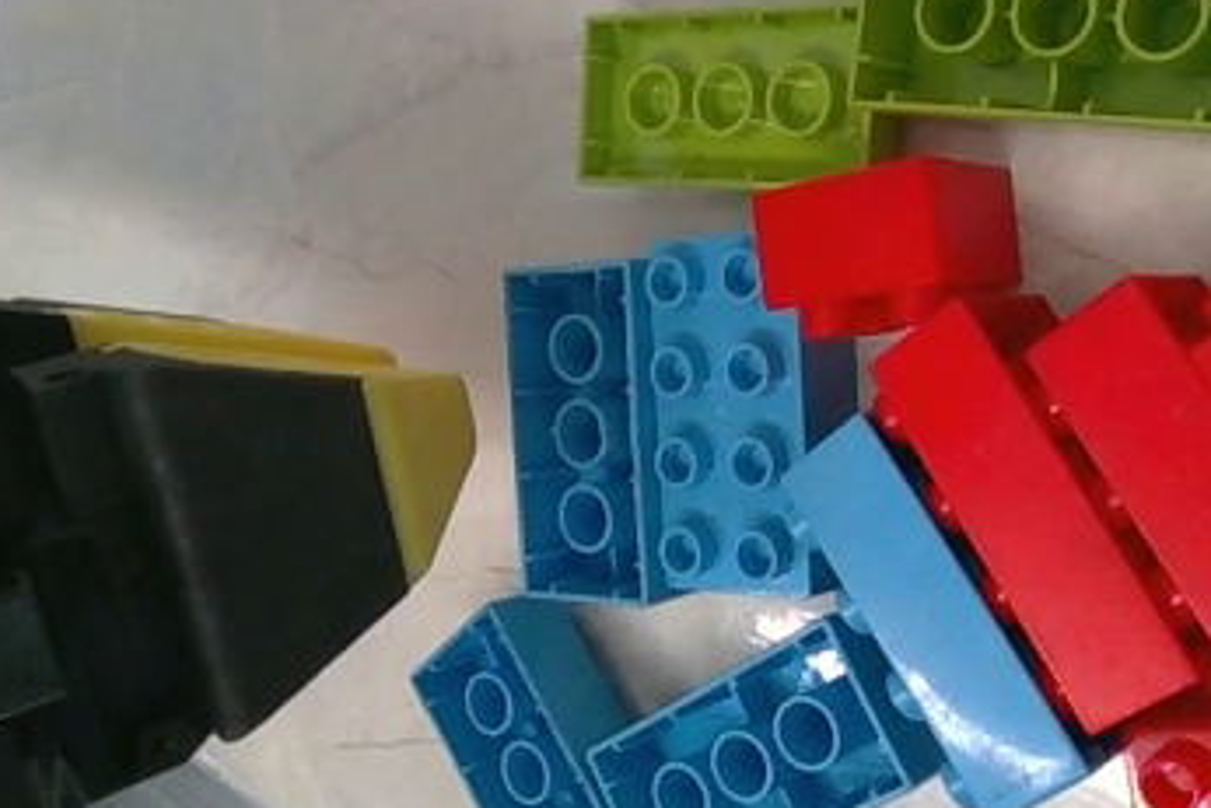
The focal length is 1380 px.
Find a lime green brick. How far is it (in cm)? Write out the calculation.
Pixel: (698, 96)
Edge pixels: (729, 13), (738, 187)
Span in the image = √((738 - 729)² + (187 - 13)²) = 174 px
Real span ≈ 3.1 cm
Distance from the camera = focal length × real span / span in the image = 1380 × 3.1 / 174 = 24.6 cm
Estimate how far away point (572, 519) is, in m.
0.263
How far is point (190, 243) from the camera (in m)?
0.366
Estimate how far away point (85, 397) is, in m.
0.190
